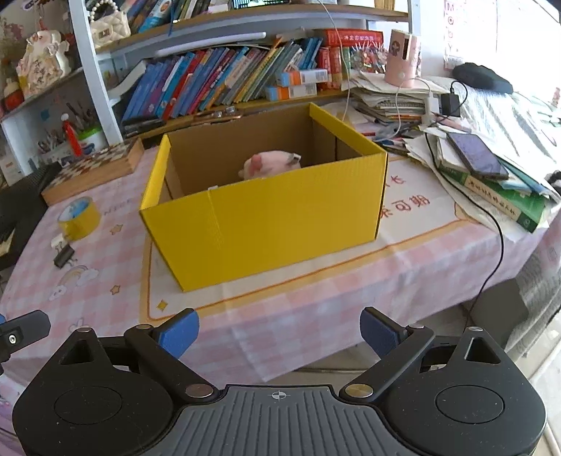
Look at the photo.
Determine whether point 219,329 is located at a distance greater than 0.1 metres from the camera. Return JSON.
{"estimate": true}

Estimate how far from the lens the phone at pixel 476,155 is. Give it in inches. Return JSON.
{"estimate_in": 14.7}

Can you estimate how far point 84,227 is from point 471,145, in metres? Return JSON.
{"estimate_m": 0.718}

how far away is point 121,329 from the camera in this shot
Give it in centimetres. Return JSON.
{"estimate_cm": 25.6}

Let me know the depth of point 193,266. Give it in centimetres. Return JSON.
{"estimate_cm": 26.8}

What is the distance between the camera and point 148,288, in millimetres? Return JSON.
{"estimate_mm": 300}

